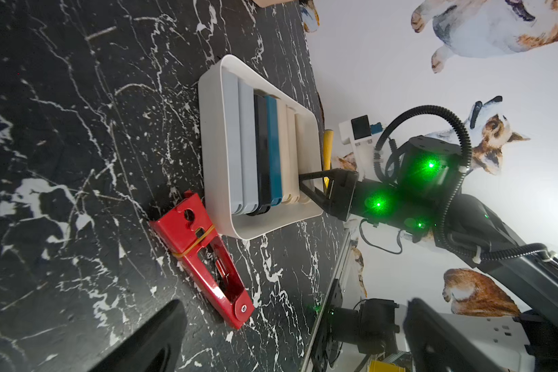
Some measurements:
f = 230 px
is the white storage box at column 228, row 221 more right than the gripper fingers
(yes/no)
No

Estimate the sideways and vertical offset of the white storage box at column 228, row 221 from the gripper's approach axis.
The gripper should go 2.6 inches left and 1.7 inches down.

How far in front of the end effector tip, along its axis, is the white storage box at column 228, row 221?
Something like 4.6 inches.

